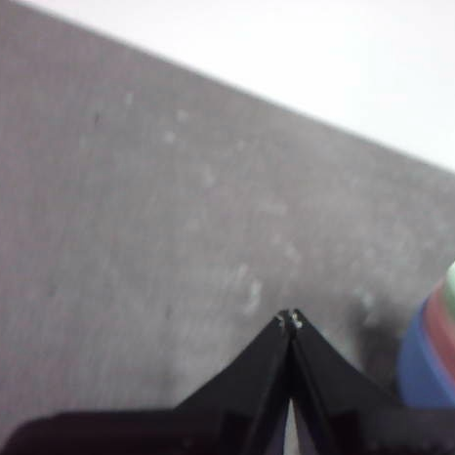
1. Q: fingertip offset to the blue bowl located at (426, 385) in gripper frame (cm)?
right: 8.5, down: 11.2, forward: 11.1
